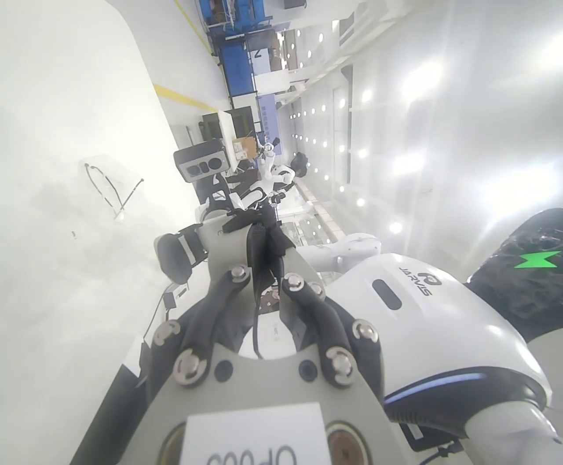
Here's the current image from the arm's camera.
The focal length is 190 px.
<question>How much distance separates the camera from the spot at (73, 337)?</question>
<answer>Approx. 26.5 centimetres</answer>
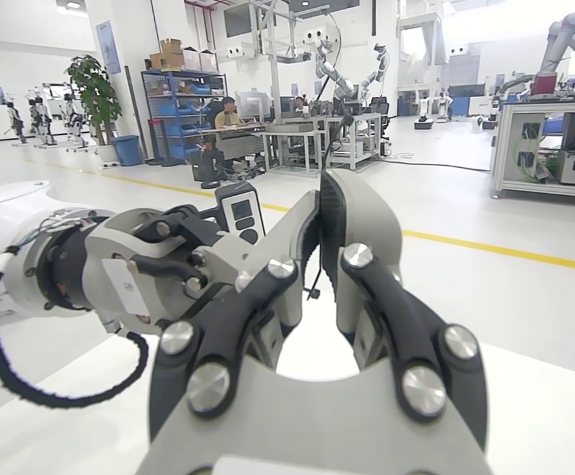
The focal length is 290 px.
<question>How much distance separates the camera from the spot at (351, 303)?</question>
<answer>Approx. 9.1 centimetres</answer>
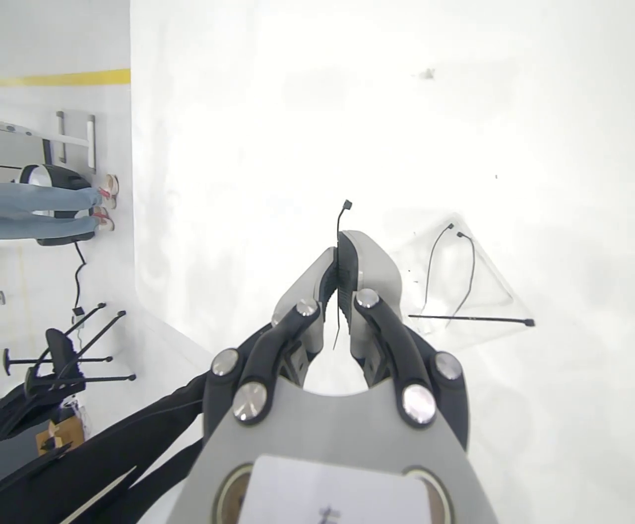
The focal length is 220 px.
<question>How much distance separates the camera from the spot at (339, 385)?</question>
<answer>Approx. 26.4 centimetres</answer>
